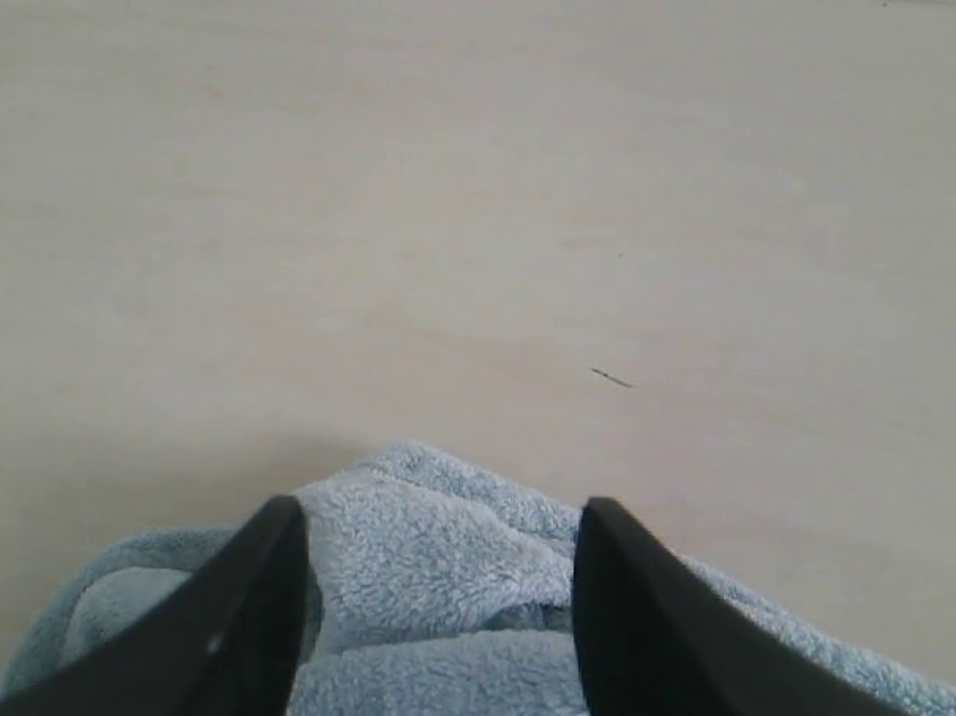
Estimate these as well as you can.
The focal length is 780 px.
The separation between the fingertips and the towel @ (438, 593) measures 11.6 cm.
